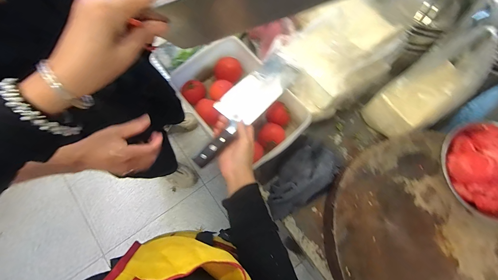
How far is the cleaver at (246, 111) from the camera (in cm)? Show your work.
Edge pixels: (193, 159), (292, 65)
Physical size ~ 28.6 cm
Size in the image = sqrt((292 - 193)**2 + (159 - 65)**2) = 137 px
Focal length ~ 260 px
Depth = focal length * physical size / size in the image = 260 * 28.6 / 137 = 54.3 cm
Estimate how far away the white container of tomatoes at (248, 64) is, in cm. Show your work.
Edge pixels: (192, 55), (285, 149)
Physical size ~ 31.1 cm
Size in the image = sqrt((285 - 192)**2 + (149 - 55)**2) = 132 px
Depth = focal length * physical size / size in the image = 260 * 31.1 / 132 = 61.3 cm
